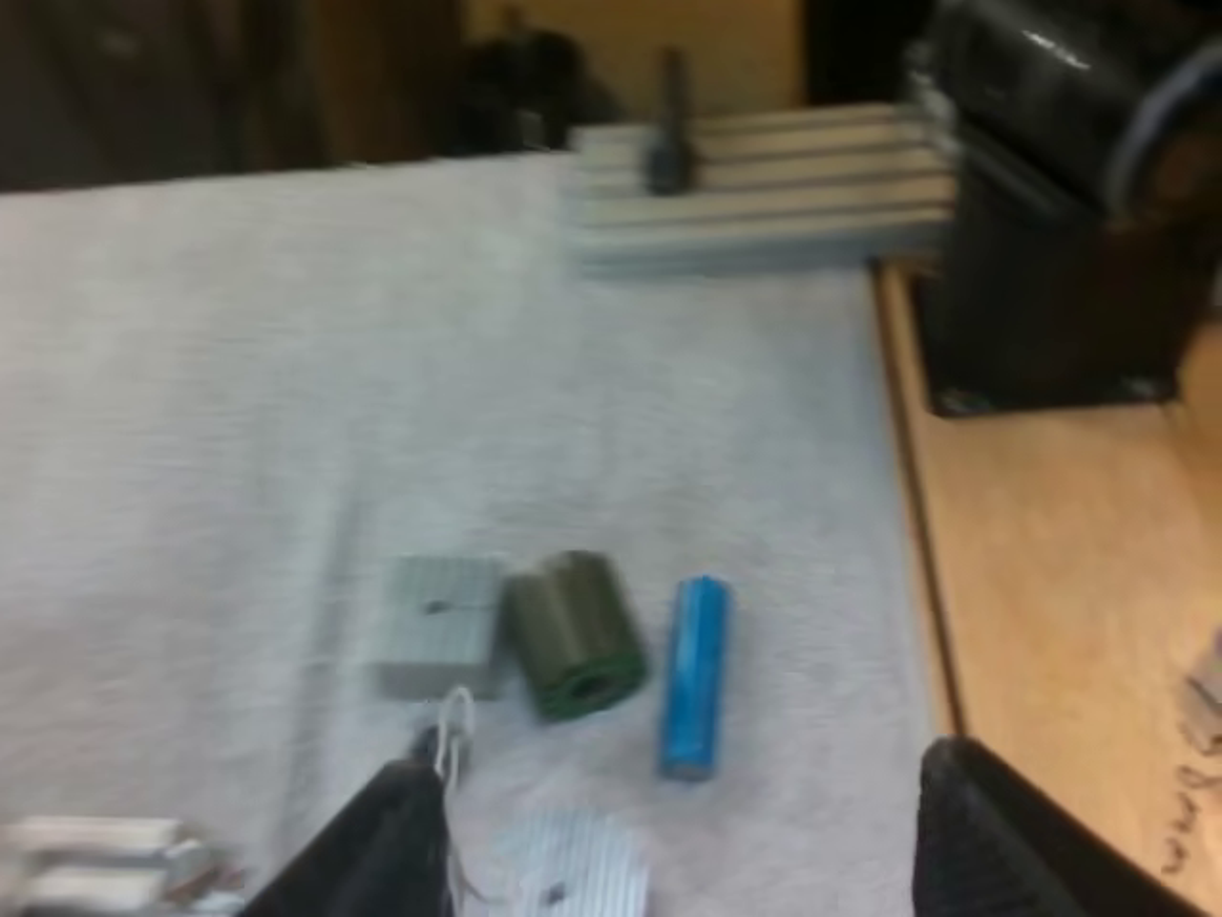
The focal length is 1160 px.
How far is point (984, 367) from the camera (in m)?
0.412
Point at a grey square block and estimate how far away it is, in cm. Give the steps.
Position in the image: (443, 623)
Edges: (428, 697), (445, 556)
Size in pixels = √((445 - 428)² + (697 - 556)²) = 142 px
True size ≈ 4.5 cm
Depth = focal length · true size / size in pixels = 1160 · 4.5 / 142 = 36.8 cm
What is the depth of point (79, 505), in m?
0.438
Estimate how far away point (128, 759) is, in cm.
37.2
